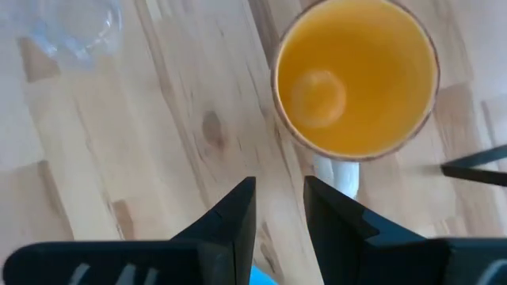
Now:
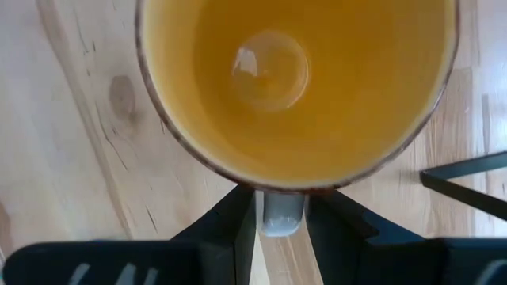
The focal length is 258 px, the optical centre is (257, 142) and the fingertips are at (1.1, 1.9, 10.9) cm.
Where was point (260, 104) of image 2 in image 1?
[311, 123]
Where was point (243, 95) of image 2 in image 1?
[299, 116]
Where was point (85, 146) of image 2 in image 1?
[185, 164]
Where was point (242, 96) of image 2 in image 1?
[300, 117]
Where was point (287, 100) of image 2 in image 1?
[332, 117]
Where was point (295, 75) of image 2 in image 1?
[337, 99]
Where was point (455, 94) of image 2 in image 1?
[458, 102]
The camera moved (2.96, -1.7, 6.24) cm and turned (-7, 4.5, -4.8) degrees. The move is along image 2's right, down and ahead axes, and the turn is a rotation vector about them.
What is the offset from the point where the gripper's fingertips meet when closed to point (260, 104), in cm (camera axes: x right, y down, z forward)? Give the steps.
In image 1: (311, 123)
Lens distortion: small
Without the rotation = (311, 123) rotated by (7, -4.5, 4.8) degrees = (294, 95)
Parallax in x = 294 - 260 = 34 px
Pixels from centre = 294 - 257 = 37 px
Depth = (focal length * move right - pixels from centre * move ahead) / parallax = (258 * 2.96 - 37 * 6.24) / 34 = (763.68 - 230.88) / 34 = 532.8 / 34 = 15.7 cm
Right of the camera = (x - centre x) * depth / focal length = (260 - 257) * 15.7 / 258 = 0.2 cm
Down from the camera = (y - centre y) * depth / focal length = (104 - 142) * 15.7 / 258 = -2.3 cm
From the fingertips = (right, down, depth) - fingertips = (0.2, -2.3, 15.7) - (1.1, 1.9, 10.9) = (-0.9, -4.2, 4.8) cm
Between the fingers? no
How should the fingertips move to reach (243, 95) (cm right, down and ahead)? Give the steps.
In image 1: (299, 116)
Lens distortion: small
Without the rotation = (299, 116) rotated by (7, -4.5, 4.8) degrees = (282, 87)
Parallax in x = 282 - 243 = 39 px
Pixels from centre = 282 - 257 = 25 px
Depth = (focal length * move right - pixels from centre * move ahead) / parallax = (258 * 2.96 - 25 * 6.24) / 39 = (763.68 - 156) / 39 = 607.68 / 39 = 15.6 cm
Right of the camera = (x - centre x) * depth / focal length = (243 - 257) * 15.6 / 258 = -0.8 cm
Down from the camera = (y - centre y) * depth / focal length = (95 - 142) * 15.6 / 258 = -2.8 cm
From the fingertips = (right, down, depth) - fingertips = (-0.8, -2.8, 15.6) - (1.1, 1.9, 10.9) = (-1.9, -4.7, 4.7) cm
Between the fingers? no
